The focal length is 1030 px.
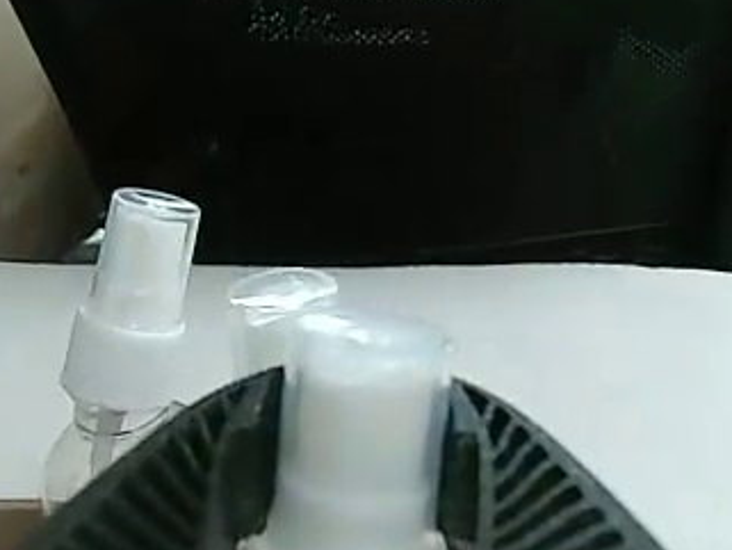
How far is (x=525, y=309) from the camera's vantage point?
418 mm

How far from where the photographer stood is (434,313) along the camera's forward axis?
42.1 cm

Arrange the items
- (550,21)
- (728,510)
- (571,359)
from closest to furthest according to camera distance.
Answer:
(728,510), (571,359), (550,21)

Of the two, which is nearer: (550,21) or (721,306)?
(721,306)

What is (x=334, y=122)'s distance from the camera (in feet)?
2.034

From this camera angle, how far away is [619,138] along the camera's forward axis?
1.981ft

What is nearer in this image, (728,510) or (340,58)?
(728,510)

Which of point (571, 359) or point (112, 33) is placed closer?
point (571, 359)

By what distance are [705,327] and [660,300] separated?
0.025m

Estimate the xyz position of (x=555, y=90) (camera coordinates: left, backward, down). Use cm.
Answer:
(-10.9, -58.6, -10.6)

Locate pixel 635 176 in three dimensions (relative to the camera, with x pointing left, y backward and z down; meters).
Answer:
(-0.164, -0.621, -0.060)

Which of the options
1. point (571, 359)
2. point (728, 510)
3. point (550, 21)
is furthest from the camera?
point (550, 21)

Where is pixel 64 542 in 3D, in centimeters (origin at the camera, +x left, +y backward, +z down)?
(2.8, -9.8, 2.5)

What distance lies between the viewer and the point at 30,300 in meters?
0.447

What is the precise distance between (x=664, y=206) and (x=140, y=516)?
0.575m

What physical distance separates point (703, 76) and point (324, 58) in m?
0.213

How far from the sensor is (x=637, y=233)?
644mm

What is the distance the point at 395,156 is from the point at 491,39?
9.9cm

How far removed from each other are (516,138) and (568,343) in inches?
9.56

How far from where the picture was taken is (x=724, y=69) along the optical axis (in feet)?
1.827

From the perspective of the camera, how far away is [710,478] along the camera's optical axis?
32.8cm

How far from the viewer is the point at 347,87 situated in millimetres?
603

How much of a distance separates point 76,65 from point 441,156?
0.741ft
